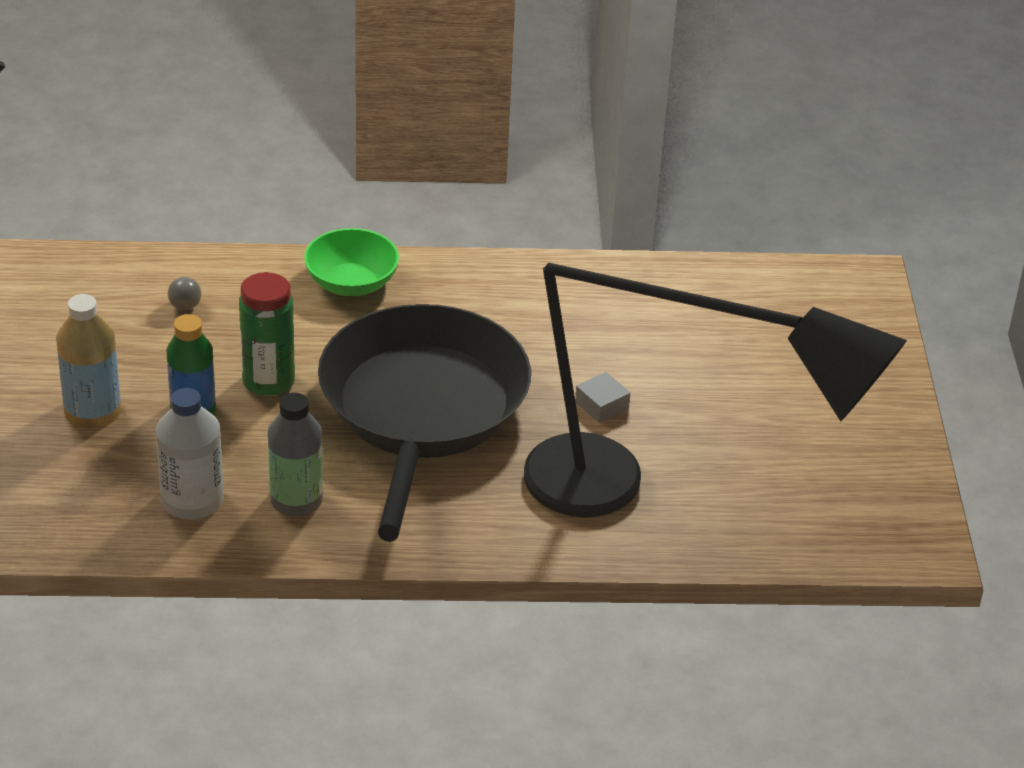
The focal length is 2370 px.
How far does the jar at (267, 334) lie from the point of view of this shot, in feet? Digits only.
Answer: 8.6
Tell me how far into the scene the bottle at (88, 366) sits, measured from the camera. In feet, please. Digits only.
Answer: 8.4
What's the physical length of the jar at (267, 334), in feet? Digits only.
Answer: 0.5
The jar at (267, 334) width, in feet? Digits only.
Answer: 0.2
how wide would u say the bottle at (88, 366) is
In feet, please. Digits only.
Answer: 0.2
